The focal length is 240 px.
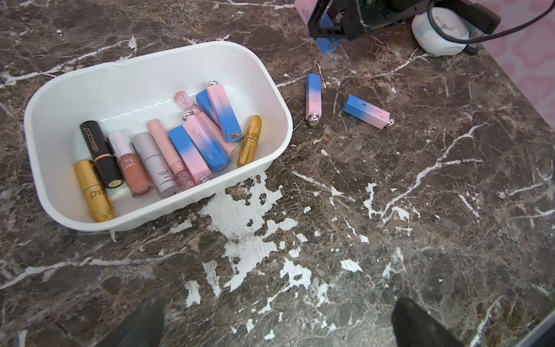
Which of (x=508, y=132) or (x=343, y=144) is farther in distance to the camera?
(x=508, y=132)

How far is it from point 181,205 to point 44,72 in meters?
0.26

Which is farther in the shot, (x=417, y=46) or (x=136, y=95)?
(x=417, y=46)

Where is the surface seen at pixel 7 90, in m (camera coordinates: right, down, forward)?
(-0.334, -0.096, 0.299)

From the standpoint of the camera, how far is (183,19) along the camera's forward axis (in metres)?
0.39

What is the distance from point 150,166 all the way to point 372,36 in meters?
0.45

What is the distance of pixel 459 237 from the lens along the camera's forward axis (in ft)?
1.10

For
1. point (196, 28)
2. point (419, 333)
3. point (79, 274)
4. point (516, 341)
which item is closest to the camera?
point (419, 333)

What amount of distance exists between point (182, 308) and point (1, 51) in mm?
390

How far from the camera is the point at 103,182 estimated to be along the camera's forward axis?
266 millimetres

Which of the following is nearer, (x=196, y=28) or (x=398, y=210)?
(x=398, y=210)

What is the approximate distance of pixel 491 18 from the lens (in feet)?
1.49

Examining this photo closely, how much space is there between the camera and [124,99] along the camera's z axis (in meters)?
0.30

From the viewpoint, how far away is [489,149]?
1.350 feet

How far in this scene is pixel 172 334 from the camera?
23.9cm

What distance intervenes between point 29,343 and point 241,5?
1.645 feet

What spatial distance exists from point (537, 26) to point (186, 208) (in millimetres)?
743

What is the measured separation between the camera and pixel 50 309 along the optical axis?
229 millimetres

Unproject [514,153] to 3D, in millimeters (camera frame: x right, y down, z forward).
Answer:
(416, -32, 419)

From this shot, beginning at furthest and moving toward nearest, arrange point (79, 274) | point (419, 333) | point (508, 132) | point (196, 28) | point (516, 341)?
1. point (508, 132)
2. point (196, 28)
3. point (516, 341)
4. point (79, 274)
5. point (419, 333)

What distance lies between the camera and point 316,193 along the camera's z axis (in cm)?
32.3

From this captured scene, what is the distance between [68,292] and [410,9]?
390 millimetres

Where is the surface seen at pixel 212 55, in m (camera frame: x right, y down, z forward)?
(-0.083, -0.141, 0.308)
